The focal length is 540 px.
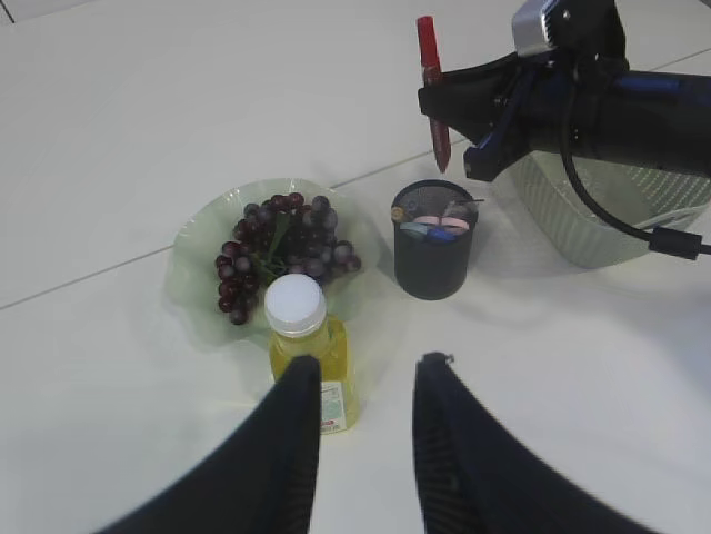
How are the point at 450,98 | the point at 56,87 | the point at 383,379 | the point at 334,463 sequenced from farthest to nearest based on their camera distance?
the point at 56,87, the point at 383,379, the point at 334,463, the point at 450,98

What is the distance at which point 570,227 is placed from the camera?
21.73 inches

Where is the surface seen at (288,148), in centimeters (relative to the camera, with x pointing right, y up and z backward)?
(-9.1, 13.5, -73.4)

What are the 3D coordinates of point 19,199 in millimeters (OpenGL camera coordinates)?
(-433, 64, -710)

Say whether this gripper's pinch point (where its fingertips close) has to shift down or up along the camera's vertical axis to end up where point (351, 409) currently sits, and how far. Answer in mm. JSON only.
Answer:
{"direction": "down", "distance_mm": 110}

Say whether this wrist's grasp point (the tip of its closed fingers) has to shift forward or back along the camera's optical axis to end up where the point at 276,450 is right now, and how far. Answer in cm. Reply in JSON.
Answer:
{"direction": "back", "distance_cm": 3.9}

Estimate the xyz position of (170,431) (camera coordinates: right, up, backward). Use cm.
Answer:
(-17.6, -17.3, -52.3)

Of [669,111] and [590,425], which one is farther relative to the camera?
[590,425]

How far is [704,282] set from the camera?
57.8 centimetres

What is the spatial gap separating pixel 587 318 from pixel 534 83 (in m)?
0.28

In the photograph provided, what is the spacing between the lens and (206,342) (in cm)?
51.9

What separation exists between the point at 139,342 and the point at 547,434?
41.5 centimetres

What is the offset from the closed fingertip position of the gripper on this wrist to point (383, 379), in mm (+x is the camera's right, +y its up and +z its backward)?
(25, -97, -418)

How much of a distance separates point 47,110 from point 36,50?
16.5 centimetres

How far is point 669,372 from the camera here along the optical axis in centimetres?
52.5

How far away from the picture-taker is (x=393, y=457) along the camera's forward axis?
495 mm

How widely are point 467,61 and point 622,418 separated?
1.769 feet

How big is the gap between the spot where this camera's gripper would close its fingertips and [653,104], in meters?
0.32

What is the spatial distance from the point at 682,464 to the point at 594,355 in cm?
11.4

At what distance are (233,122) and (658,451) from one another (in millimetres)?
631

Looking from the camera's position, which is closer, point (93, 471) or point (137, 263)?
point (93, 471)

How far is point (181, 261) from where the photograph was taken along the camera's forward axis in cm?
58.2

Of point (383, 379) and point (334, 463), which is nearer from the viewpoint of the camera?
point (334, 463)

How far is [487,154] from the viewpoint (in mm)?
401

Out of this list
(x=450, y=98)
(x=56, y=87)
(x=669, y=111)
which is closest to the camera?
(x=669, y=111)

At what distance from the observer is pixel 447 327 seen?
567 mm

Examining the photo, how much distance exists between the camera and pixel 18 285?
63.1 cm
